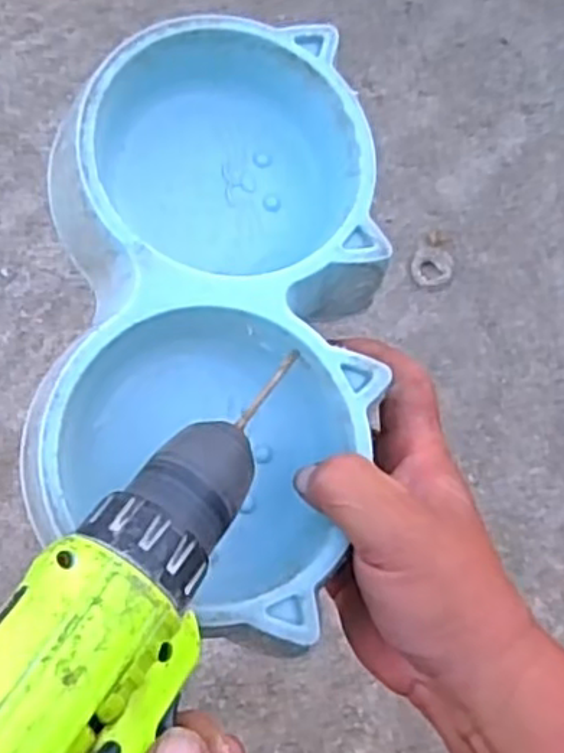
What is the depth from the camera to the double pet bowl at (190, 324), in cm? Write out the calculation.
Edges: (266, 23), (205, 633)
Physical span parallel to the image plane ≈ 25.9 cm
Apparent span = √((266 - 205)² + (633 - 23)²) = 613 px
Focal length ≈ 820 px
Depth = focal length × physical span / apparent span = 820 × 25.9 / 613 = 34.6 cm
